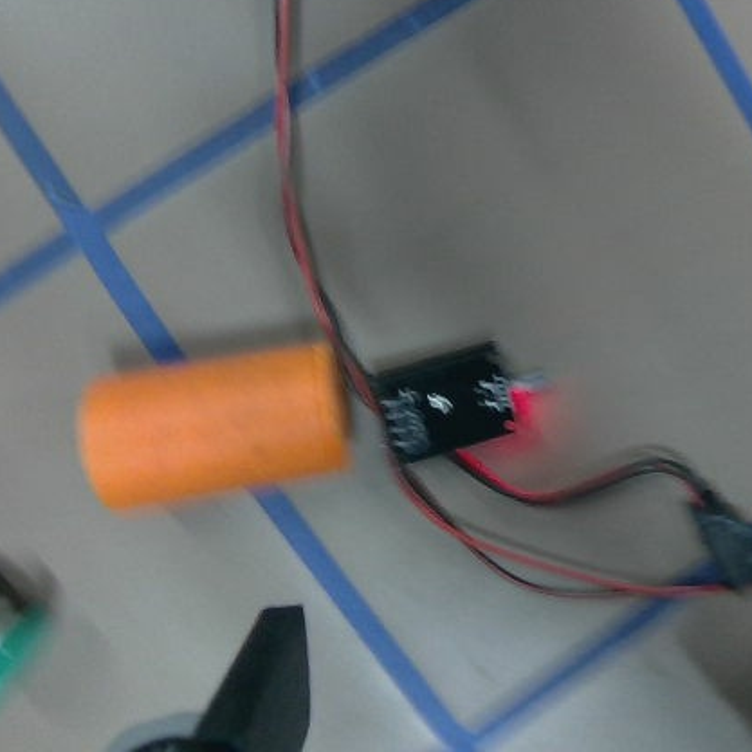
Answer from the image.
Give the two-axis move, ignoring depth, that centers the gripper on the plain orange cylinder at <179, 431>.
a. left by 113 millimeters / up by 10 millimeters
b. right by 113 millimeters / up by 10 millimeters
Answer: a. left by 113 millimeters / up by 10 millimeters
